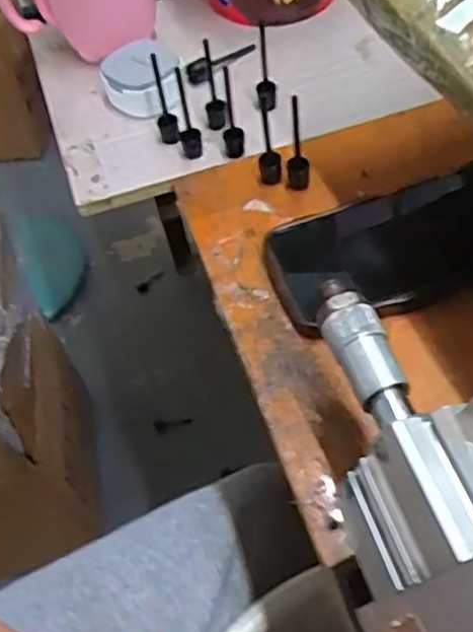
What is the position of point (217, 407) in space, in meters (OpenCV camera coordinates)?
(-0.033, 0.156, 1.173)

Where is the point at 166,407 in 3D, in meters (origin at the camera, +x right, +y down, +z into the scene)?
(-0.119, 0.157, 1.179)

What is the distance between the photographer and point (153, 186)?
464 millimetres

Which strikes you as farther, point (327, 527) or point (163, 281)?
point (163, 281)

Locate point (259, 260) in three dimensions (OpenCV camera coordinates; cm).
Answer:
(1.4, -3.3, 40.6)

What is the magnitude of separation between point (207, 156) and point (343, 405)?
0.697ft

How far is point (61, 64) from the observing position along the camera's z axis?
550mm

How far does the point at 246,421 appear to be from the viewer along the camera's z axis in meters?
1.160

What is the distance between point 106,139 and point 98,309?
2.825 feet

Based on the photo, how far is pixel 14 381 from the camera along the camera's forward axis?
71.1cm

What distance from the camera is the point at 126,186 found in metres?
0.458

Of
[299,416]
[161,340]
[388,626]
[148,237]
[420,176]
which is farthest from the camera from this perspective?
[148,237]

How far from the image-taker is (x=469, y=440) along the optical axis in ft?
0.735

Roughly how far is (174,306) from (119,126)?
81.3cm

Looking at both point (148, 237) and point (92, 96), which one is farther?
point (148, 237)

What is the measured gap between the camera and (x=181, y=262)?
1321 mm

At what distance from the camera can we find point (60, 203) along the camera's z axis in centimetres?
146.4

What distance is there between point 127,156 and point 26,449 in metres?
0.412

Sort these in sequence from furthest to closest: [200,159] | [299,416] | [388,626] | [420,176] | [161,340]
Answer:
[161,340] > [200,159] > [420,176] > [299,416] > [388,626]

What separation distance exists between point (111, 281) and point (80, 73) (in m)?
0.826

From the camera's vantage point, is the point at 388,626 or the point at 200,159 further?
the point at 200,159

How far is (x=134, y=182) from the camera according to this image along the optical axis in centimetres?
45.8

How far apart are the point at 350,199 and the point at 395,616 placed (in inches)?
10.80
